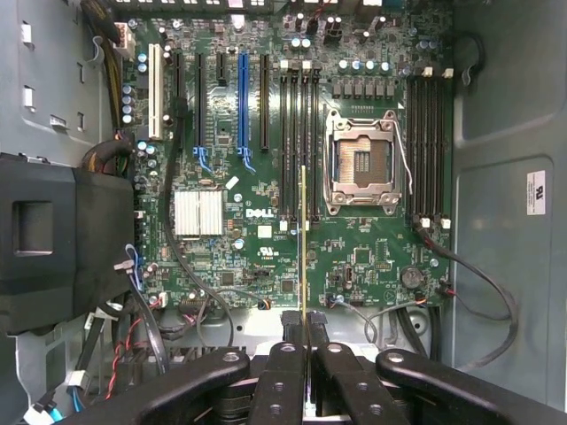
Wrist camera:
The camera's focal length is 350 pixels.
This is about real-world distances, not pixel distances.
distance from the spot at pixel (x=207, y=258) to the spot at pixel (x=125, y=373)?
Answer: 119 mm
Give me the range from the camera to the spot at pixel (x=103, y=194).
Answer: 256 mm
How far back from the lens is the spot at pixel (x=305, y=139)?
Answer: 338 mm
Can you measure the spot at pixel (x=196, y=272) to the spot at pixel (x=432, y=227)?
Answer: 235 mm
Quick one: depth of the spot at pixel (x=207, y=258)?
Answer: 340 mm
